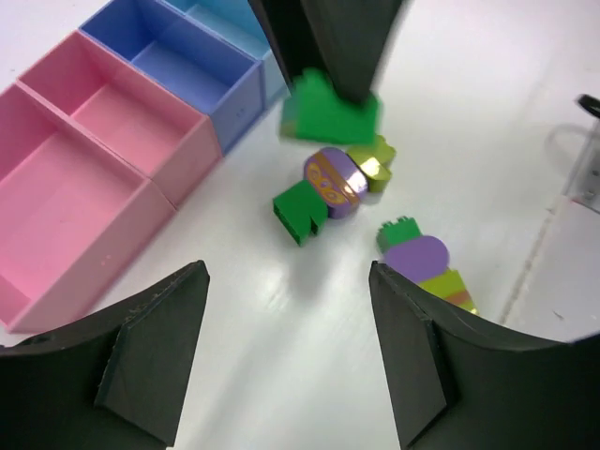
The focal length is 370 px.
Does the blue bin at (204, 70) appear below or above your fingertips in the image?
above
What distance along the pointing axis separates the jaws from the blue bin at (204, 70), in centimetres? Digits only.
32.0
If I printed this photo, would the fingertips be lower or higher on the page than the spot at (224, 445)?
higher
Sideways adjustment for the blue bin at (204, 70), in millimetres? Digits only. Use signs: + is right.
-103
